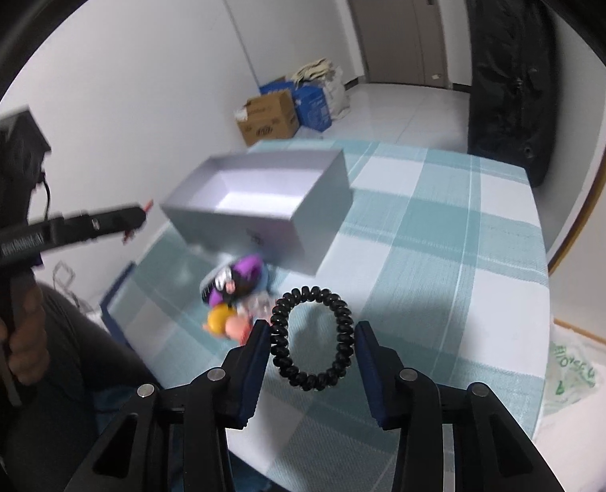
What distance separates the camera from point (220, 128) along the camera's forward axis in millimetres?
1116

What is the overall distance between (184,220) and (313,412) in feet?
0.692

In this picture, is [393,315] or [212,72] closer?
[393,315]

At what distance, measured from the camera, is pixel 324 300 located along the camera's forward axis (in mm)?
132

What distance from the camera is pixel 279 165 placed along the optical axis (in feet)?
0.829

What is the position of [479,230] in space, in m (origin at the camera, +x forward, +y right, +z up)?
(0.178, 0.156, 0.016)

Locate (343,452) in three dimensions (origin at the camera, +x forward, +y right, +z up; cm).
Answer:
(10.4, 2.2, -11.8)

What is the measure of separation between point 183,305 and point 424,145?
4.065 ft

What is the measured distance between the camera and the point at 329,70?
3.978 feet

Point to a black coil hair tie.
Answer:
[311, 337]

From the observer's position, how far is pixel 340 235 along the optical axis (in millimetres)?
222

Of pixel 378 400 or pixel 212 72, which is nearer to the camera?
pixel 378 400

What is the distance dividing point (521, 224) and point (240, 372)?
0.256 metres

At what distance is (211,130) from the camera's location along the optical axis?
1076 millimetres

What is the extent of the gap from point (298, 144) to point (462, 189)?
0.262 m

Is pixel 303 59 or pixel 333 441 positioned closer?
pixel 333 441

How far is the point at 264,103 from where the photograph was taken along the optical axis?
1.008 m

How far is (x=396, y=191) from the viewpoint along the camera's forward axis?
0.243 metres
